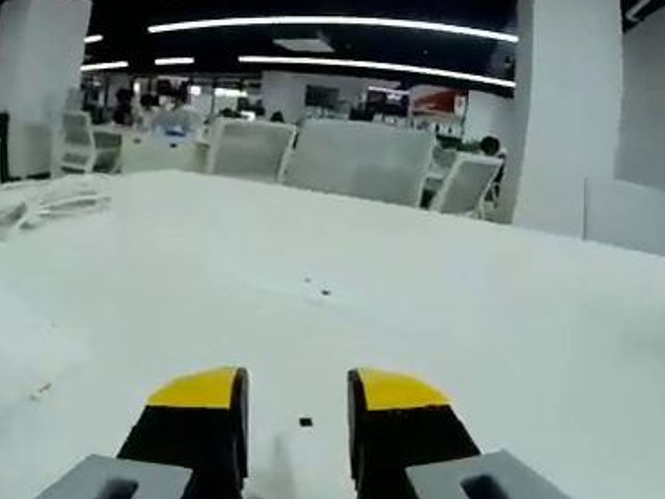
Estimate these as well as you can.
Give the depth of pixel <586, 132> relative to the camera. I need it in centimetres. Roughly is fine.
207 cm

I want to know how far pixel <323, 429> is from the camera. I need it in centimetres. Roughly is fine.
20 cm

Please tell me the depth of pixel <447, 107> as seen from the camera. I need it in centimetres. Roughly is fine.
429 cm

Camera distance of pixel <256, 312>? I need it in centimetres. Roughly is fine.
33 cm

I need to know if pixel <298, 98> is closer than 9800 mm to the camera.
yes

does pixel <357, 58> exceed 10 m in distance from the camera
no

